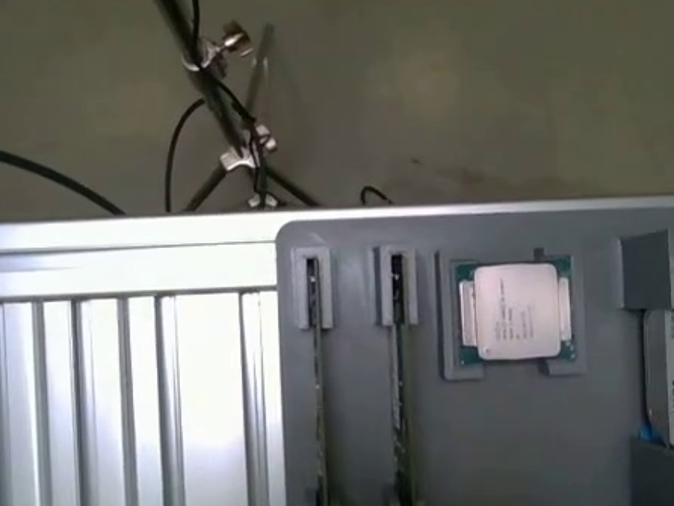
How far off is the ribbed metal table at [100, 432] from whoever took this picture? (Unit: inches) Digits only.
10.7

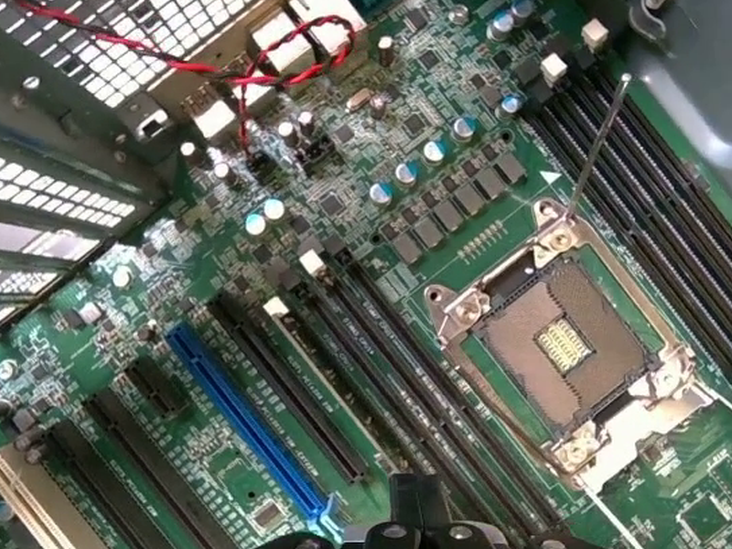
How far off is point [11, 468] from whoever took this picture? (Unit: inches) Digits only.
7.7

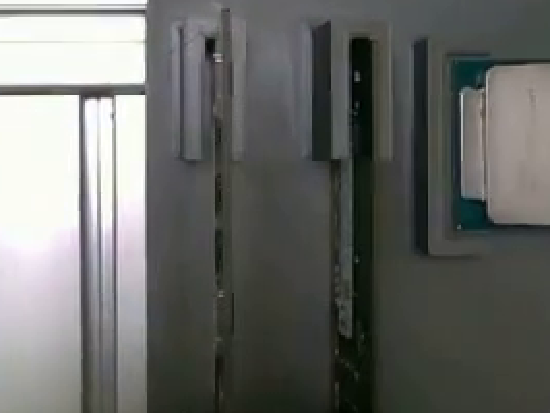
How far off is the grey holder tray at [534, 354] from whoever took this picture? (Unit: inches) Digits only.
9.5

